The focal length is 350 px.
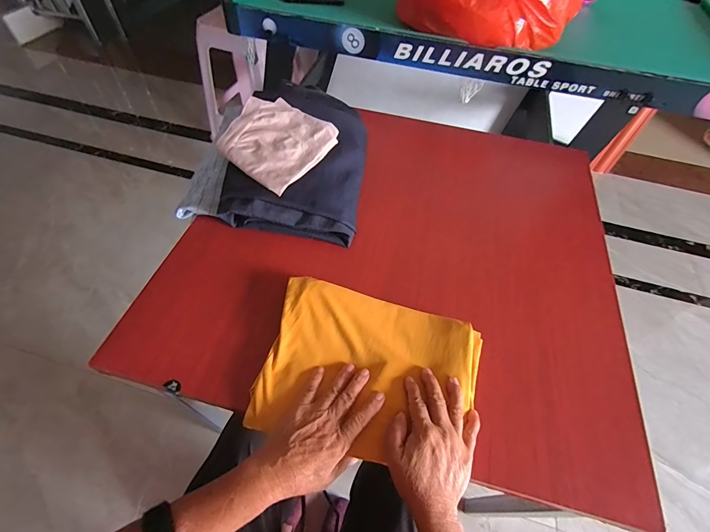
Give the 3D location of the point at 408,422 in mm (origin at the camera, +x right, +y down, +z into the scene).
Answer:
(61, 178, 400)

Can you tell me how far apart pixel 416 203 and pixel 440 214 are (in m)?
0.051

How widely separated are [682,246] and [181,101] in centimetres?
261.0

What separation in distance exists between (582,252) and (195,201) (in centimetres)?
66.2

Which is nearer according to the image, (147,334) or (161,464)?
(147,334)

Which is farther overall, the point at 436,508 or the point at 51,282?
the point at 51,282

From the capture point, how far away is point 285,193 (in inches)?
22.35

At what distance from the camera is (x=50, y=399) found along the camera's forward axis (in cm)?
88.1

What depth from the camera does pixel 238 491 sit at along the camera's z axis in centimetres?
33.9

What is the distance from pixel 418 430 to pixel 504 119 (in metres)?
1.476

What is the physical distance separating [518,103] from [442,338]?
133.0 cm

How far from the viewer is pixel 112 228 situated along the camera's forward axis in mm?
1266

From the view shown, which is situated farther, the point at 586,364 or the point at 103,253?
the point at 103,253

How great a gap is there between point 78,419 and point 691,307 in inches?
76.61

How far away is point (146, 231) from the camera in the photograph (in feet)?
4.150

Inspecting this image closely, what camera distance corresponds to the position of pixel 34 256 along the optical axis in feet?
3.832

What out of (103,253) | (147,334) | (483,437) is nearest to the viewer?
(483,437)

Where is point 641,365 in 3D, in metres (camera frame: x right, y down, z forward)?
(0.892, 0.310, 1.094)

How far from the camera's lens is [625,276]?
1268mm

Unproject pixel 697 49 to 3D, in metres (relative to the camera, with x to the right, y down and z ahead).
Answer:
(0.771, -0.488, 0.791)

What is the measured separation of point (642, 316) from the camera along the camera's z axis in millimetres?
1175

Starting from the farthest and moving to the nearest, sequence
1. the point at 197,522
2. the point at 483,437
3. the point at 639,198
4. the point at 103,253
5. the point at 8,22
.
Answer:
1. the point at 8,22
2. the point at 639,198
3. the point at 103,253
4. the point at 483,437
5. the point at 197,522

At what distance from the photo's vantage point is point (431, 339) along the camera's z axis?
18.91 inches
